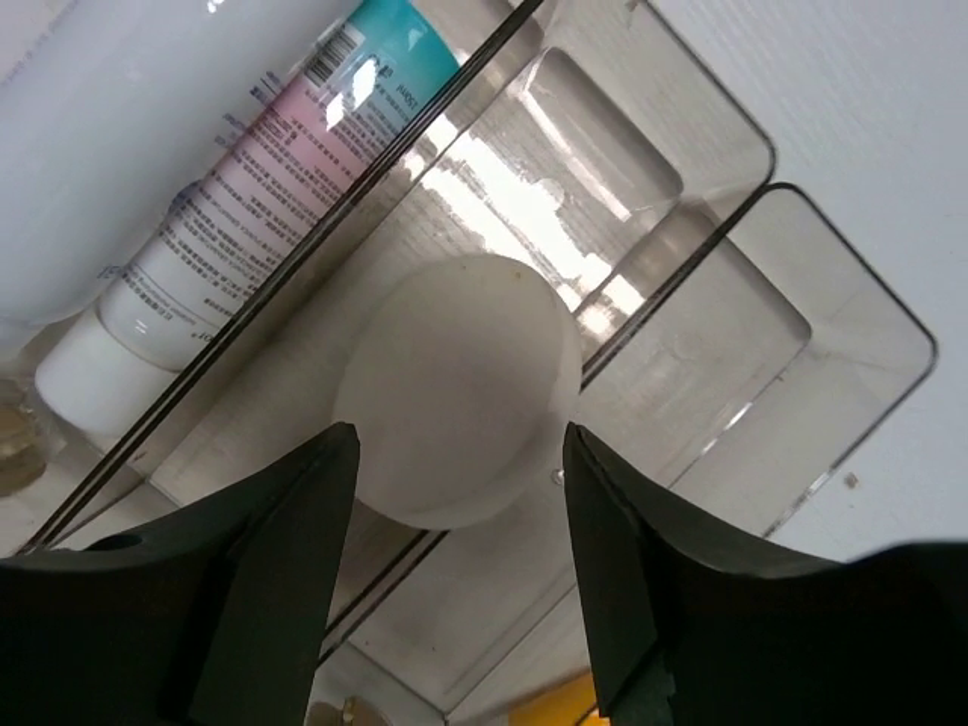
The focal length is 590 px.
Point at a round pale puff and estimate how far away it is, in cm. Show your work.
Position in the image: (459, 394)
Endpoints: (422, 529), (494, 256)
Span in the image = √((494 − 422)² + (529 − 256)²) = 282 px
Real span ≈ 8.4 cm
Distance from the camera = focal length × real span / span in the image = 590 × 8.4 / 282 = 17.6 cm
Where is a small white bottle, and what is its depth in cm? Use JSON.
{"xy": [136, 91], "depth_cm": 13.4}
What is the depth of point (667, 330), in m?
0.228
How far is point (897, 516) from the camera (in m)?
0.249
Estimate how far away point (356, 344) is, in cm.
21.7
